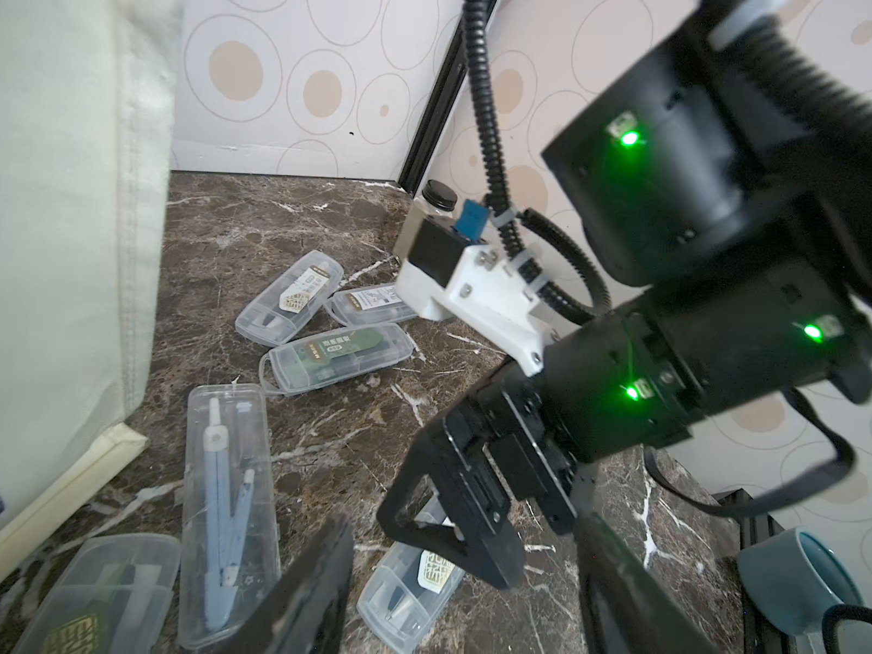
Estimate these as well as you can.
Q: In the end effector's frame, what's the up/down move from the current aim to the teal cup near (794, 575)? Use inches. Roughly is fine. Number only. Use signs: + is up.
A: -11
Q: Along the gripper's pointing direction, would the teal cup near (794, 575) lie beyond a 3 in advance? (Y/N)
A: Y.
Q: How far in the gripper's pointing direction does the white barcode label near (297, 296) lie beyond the fingertips? Use inches. Roughly is fine. Number only.
A: 10
